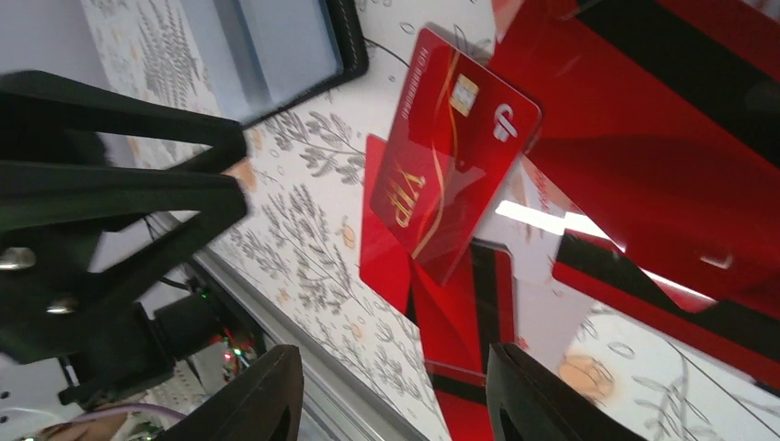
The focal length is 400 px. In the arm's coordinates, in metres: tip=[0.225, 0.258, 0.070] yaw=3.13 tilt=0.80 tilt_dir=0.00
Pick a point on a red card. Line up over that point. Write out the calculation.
Red card: at (466, 119)
Spot straight below the gripper: (534, 267)
Error right in the picture ≈ -0.030 m
Error up in the picture ≈ 0.046 m
Picture right, in the arm's axes = (cos(yaw), sin(yaw)) = (cos(3.13), sin(3.13)) = (-1.000, 0.012)
Picture up, in the arm's axes = (-sin(yaw), cos(yaw)) = (-0.012, -1.000)
Move = error right * picture right + error up * picture up = -0.030 * (-1.000, 0.012) + 0.046 * (-0.012, -1.000) = (0.029, -0.046) m
Goal = tip + move = (0.225, 0.258) + (0.029, -0.046) = (0.254, 0.212) m
Length of the move = sqrt(0.029^2 + (-0.046)^2) = 0.054 m
Lined up before the move (within 0.02 m)? 0.054 >= 0.02, so no
